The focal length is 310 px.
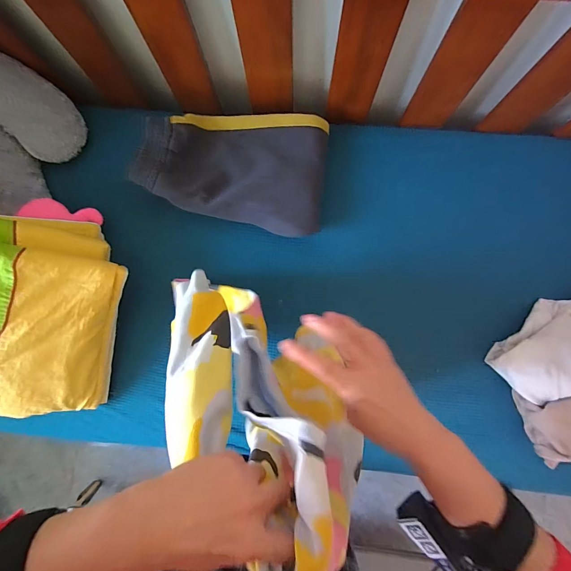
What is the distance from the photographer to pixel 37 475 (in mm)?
1101

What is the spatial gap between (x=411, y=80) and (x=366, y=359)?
0.609 metres

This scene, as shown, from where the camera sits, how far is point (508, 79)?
590 mm

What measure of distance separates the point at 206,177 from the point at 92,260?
10.34 inches

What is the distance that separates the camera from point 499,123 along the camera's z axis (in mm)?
648

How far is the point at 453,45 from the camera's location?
1.586 feet

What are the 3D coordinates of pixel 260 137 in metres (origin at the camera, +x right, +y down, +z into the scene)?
(-0.051, -0.301, 0.626)

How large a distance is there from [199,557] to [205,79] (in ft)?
2.373

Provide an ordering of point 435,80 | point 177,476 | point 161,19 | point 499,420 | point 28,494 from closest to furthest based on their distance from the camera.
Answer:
point 177,476 → point 161,19 → point 435,80 → point 499,420 → point 28,494

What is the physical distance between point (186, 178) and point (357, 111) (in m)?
0.380

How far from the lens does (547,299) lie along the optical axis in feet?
2.037

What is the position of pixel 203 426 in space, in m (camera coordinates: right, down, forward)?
(-0.076, 0.130, 0.283)

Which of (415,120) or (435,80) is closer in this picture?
(435,80)

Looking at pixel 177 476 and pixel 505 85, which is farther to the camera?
pixel 505 85

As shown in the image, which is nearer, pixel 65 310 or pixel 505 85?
pixel 65 310

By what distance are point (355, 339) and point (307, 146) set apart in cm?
45.7

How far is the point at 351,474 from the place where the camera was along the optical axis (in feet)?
1.162

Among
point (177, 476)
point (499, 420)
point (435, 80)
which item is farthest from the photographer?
point (499, 420)

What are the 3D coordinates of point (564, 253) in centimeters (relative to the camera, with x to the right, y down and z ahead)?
(58.0, -6.7, 63.9)

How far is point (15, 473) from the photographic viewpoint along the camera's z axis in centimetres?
110.1

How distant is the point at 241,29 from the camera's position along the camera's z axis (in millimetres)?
493

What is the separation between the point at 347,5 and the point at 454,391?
748 mm

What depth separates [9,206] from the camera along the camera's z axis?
25.26 inches
